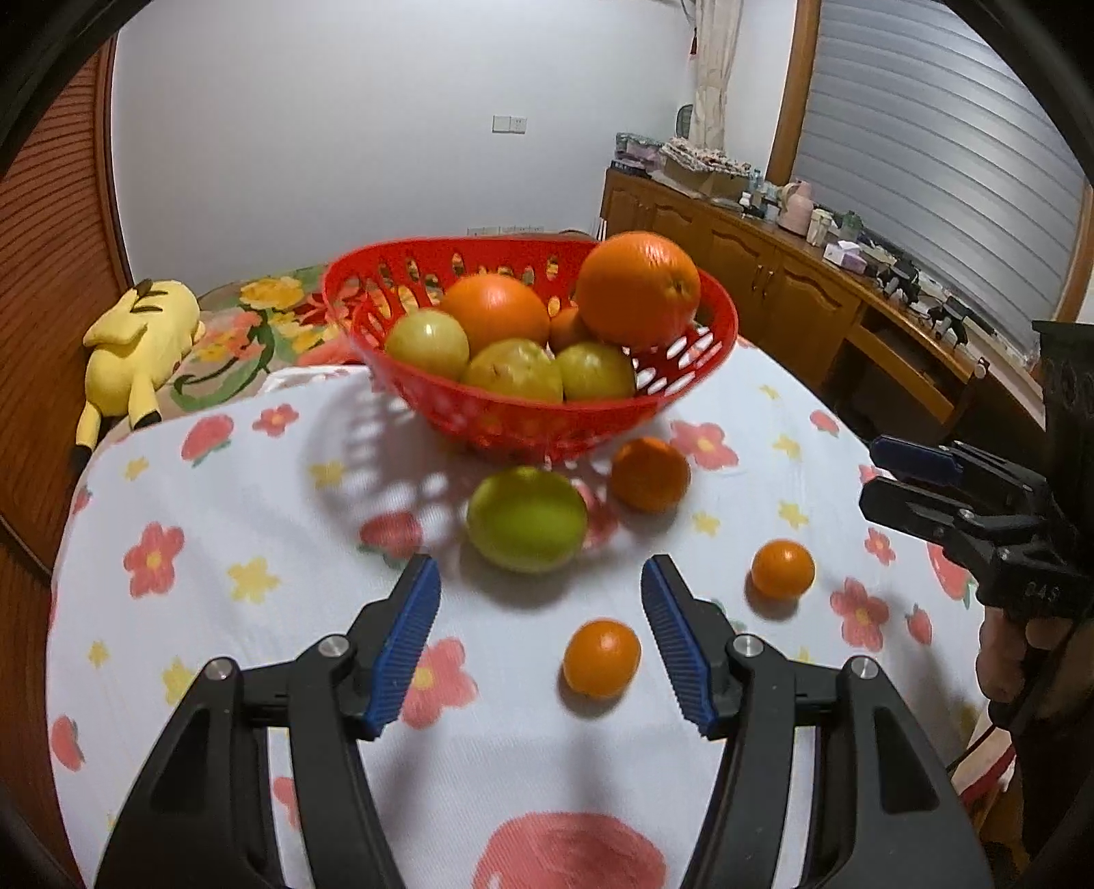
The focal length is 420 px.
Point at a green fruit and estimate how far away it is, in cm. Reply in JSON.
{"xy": [526, 518], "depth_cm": 17.5}
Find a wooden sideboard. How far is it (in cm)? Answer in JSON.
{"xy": [786, 288], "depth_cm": 122.7}
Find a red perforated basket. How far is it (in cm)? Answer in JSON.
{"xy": [424, 267], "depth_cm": 28.8}
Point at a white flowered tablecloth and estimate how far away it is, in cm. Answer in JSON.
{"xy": [205, 548], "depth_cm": 17.7}
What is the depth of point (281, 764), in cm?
11.4
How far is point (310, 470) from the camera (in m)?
0.230
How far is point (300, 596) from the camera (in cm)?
17.3
